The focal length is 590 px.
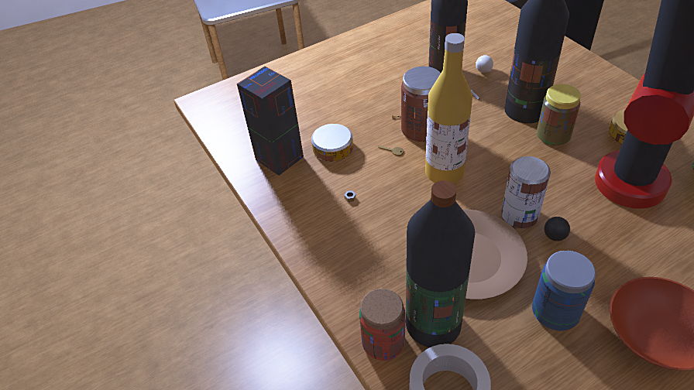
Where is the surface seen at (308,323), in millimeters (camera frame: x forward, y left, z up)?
(2014, 130, -437)

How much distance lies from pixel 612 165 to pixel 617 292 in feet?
0.935

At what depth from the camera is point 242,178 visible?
1.193 m

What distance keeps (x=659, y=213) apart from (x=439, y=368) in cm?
51.2

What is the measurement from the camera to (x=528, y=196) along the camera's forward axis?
99.3 centimetres

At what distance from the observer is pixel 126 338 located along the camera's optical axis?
2.022 m

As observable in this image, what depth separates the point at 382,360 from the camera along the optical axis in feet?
2.950

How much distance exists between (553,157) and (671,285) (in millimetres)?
345

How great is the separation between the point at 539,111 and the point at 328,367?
3.579 feet

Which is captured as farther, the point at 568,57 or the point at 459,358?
the point at 568,57

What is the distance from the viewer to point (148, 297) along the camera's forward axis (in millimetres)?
2130

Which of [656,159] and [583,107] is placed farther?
[583,107]

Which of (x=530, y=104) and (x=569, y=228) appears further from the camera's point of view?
(x=530, y=104)

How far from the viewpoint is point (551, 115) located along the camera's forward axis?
45.11 inches

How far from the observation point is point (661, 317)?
0.920m

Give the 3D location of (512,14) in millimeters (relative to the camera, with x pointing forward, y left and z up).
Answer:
(1536, -427, 468)

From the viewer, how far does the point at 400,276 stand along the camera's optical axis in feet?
3.308
